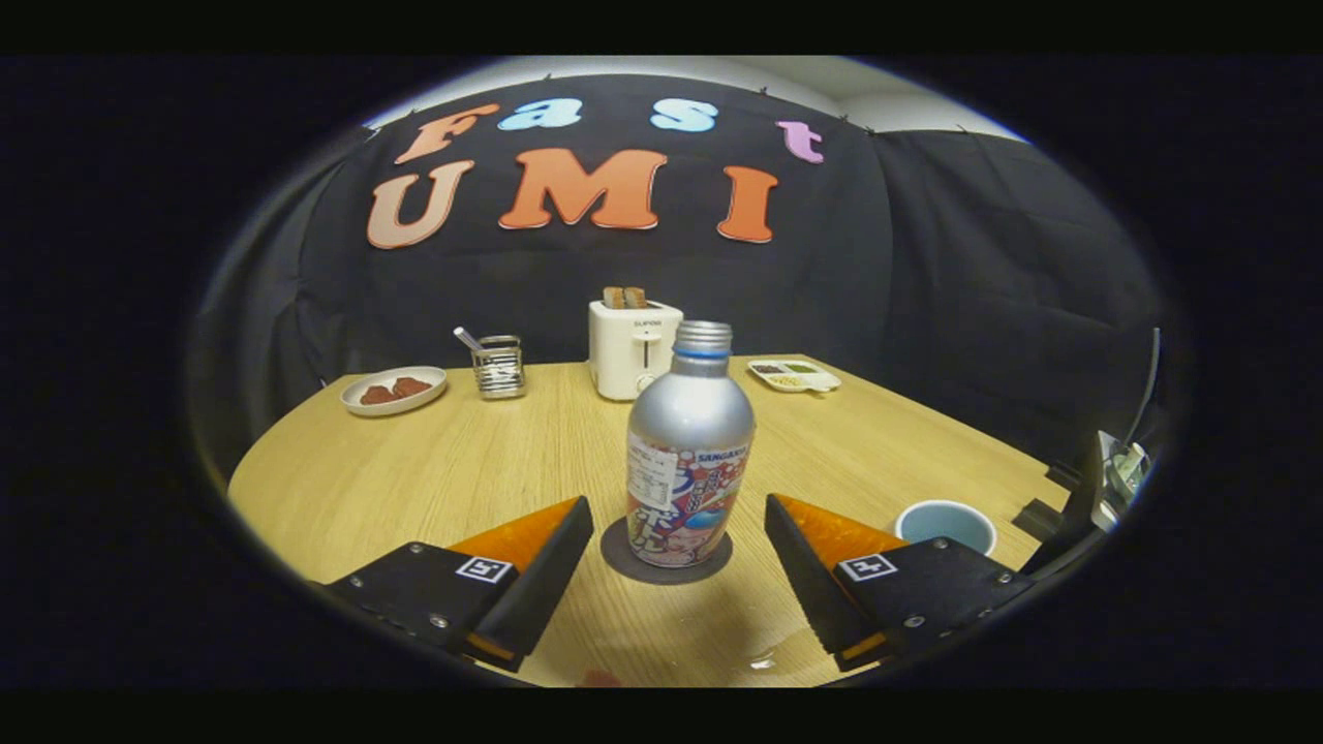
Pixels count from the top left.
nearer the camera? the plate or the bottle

The bottle

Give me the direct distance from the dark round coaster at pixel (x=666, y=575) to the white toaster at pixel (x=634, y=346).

342 millimetres

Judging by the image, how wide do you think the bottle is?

60 millimetres

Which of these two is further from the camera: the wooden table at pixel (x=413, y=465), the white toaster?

The white toaster

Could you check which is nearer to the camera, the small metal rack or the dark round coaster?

The dark round coaster

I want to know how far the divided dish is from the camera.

599 millimetres

